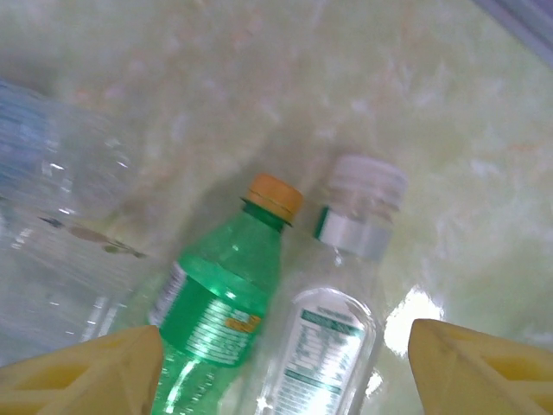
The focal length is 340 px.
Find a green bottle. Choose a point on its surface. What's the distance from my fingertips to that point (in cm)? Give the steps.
Where the fingertips would meet: pixel (285, 339), depth ~ 9.3 cm
Green bottle: pixel (208, 311), depth ~ 15.6 cm
Ahead = object depth - fingertip depth = 15.6 - 9.3 = 6.3 cm
Right of the fingertips ~ -3.4 cm
Down from the fingertips ~ 1.2 cm
Distance = sqrt(ahead**2 + right**2 + down**2) = sqrt(6.3**2 + (-3.4)**2 + 1.2**2) = 7.3 cm
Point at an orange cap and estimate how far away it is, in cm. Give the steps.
Pixel: (270, 192)
Edges: (251, 182), (298, 209)
Apparent span = sqrt((298 - 251)**2 + (209 - 182)**2) = 54 px
Actual span ~ 3.0 cm
Depth = focal length * actual span / apparent span = 340 * 3.0 / 54 = 18.9 cm
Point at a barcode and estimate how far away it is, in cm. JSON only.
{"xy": [177, 278], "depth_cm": 16.3}
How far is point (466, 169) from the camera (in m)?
0.21
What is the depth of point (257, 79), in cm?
22.2
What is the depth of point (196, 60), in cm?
22.5
